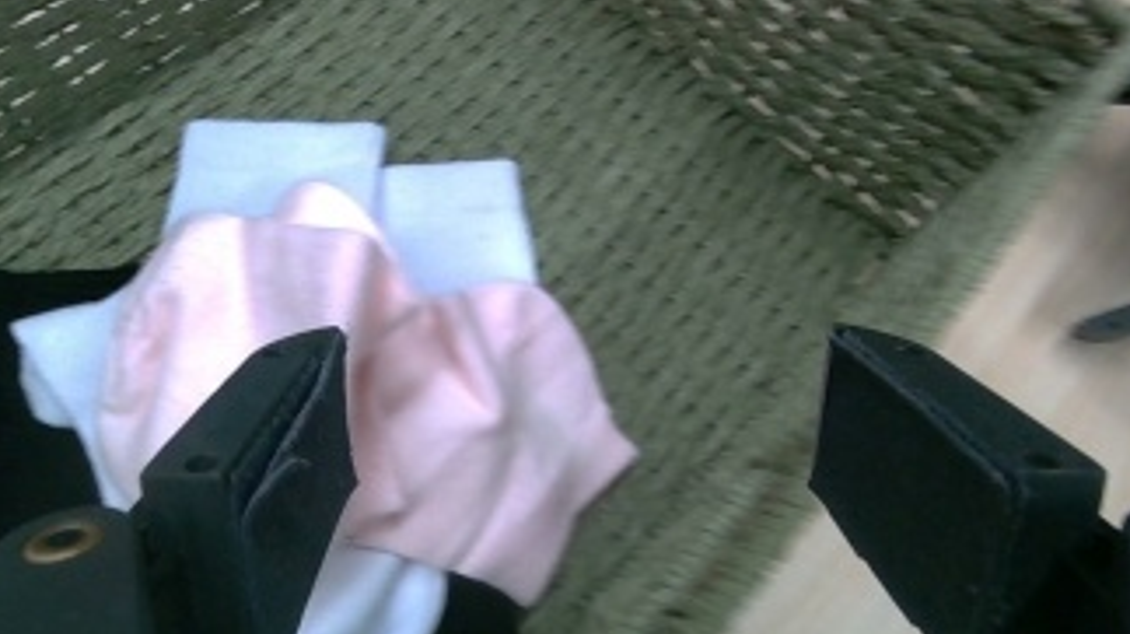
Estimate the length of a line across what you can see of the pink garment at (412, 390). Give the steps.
Actual size: about 15.6 cm
Edges: (123, 309), (635, 453)
Size in the image = sqrt((635 - 123)^2 + (453 - 309)^2) = 532 px
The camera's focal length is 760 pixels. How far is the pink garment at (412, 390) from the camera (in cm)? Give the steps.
Depth = focal length * actual size / size in the image = 760 * 15.6 / 532 = 22.3 cm
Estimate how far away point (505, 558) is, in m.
0.21
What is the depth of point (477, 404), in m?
0.21
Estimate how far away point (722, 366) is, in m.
0.27
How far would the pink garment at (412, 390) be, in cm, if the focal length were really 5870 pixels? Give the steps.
Depth = focal length * actual size / size in the image = 5870 * 15.6 / 532 = 172.1 cm
